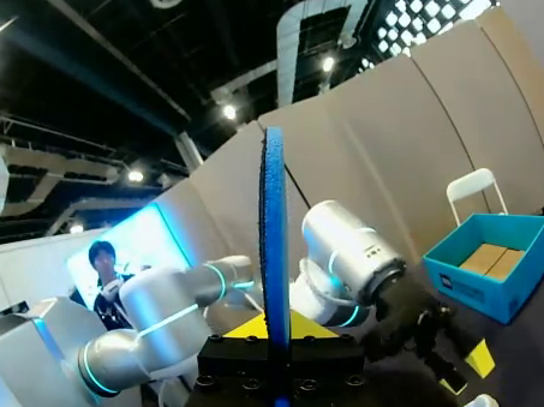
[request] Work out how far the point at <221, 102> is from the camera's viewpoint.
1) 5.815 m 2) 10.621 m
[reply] 1
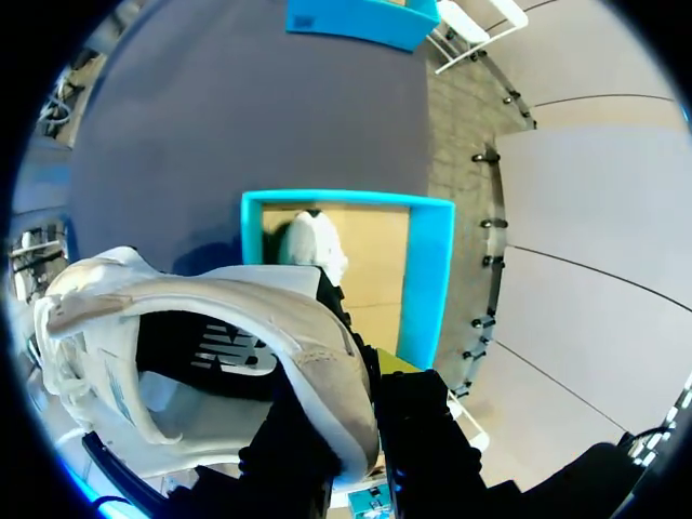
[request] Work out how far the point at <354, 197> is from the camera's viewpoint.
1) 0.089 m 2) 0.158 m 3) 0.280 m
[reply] 3
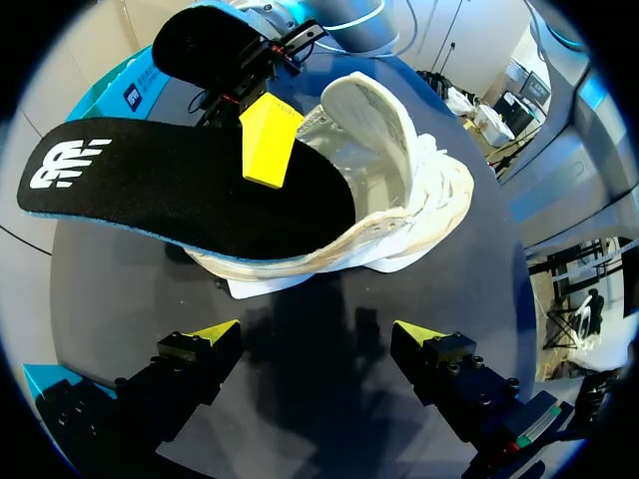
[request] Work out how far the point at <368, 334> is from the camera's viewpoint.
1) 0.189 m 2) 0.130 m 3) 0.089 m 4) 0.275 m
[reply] 1
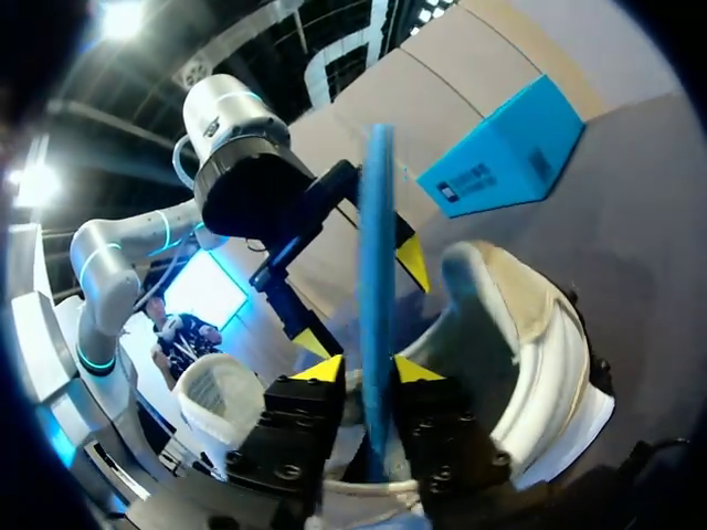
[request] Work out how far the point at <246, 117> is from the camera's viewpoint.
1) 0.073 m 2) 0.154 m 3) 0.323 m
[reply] 2
